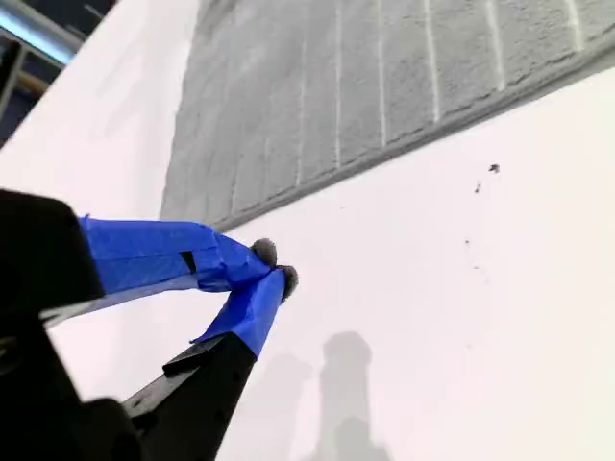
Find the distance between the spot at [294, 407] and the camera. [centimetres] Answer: approx. 16.3 centimetres
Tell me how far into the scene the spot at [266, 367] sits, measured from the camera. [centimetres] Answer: approx. 17.8 centimetres
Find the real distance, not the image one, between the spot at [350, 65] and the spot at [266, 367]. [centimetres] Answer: approx. 13.4 centimetres
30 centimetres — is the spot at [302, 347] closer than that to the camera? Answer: yes
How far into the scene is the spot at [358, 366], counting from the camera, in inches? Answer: approx. 5.9 inches
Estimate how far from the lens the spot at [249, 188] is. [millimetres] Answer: approx. 221 millimetres
